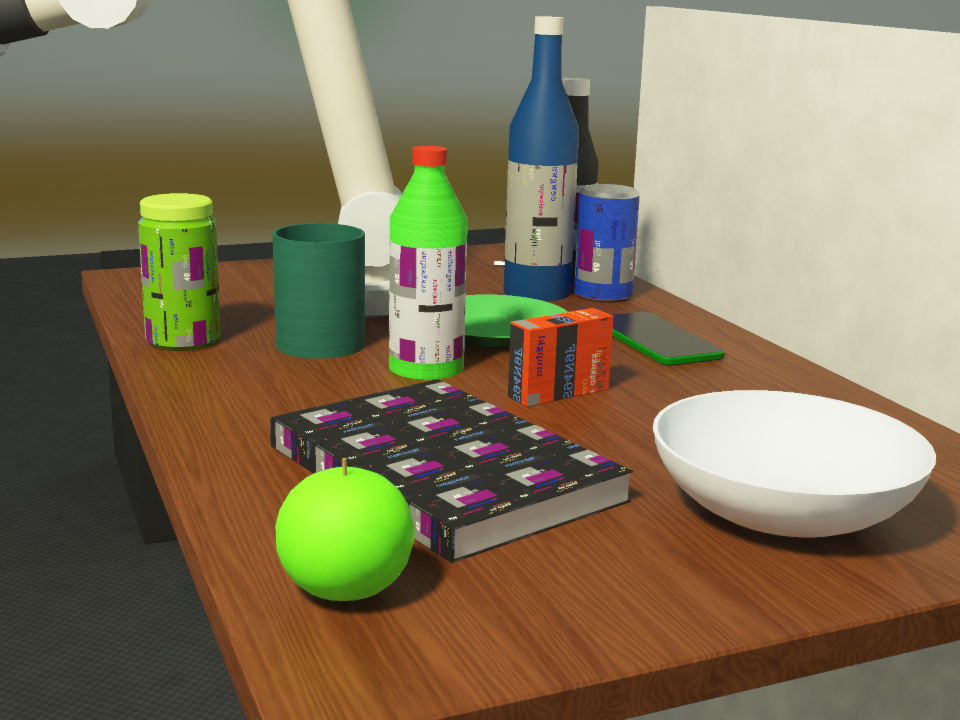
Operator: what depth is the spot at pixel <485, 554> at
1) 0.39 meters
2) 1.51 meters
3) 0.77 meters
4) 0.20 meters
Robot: 3
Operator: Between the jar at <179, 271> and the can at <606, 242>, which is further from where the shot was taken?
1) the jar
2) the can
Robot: 2
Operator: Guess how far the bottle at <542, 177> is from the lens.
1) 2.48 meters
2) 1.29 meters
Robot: 2
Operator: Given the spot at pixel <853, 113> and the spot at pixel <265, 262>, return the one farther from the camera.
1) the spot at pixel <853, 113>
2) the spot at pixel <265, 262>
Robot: 2
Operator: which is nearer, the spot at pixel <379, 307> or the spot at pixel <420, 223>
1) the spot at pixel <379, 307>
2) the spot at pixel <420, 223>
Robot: 2
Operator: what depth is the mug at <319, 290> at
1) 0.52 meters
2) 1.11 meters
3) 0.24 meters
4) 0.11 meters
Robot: 2
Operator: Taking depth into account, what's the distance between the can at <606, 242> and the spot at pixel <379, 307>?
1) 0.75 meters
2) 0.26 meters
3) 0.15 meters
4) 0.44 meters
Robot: 2
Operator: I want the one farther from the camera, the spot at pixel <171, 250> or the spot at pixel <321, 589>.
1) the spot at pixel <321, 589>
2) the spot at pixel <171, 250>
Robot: 2
